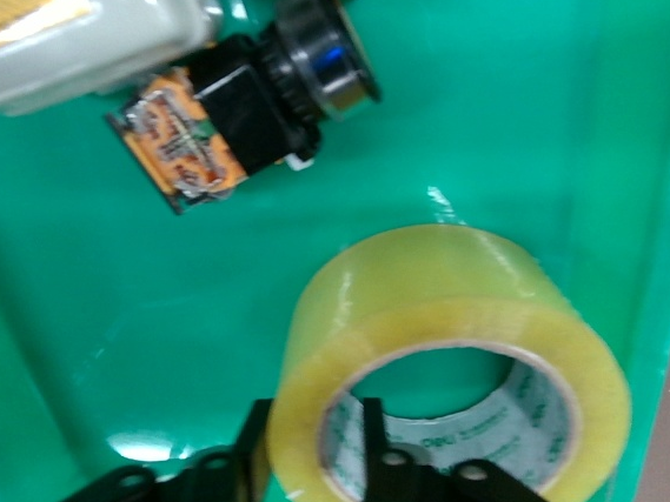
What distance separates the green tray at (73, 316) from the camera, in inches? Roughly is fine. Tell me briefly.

The distance between the lens and the green tray at (73, 316) is 7 in.

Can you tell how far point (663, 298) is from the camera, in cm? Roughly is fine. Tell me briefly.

The estimated depth of point (663, 298) from the camera is 14 cm.

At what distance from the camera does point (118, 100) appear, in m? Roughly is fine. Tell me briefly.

Point (118, 100) sits 0.14 m from the camera.

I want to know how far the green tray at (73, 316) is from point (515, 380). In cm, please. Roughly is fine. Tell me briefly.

Measured point to point, the green tray at (73, 316) and point (515, 380) are 17 cm apart.

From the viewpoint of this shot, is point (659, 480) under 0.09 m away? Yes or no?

no

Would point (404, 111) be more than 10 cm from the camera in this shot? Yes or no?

yes

